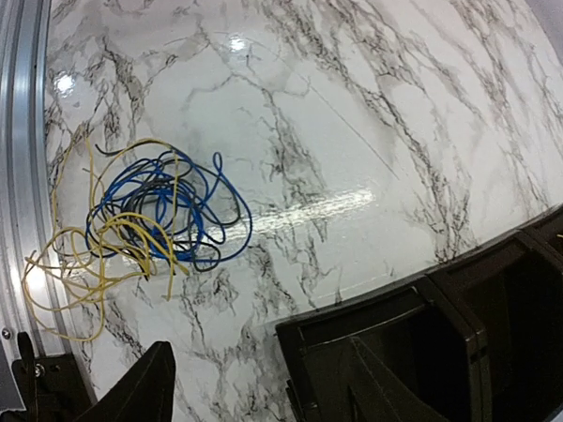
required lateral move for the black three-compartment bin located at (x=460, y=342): right
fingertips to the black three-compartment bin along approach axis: 4 cm
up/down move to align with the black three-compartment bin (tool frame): 7 cm down
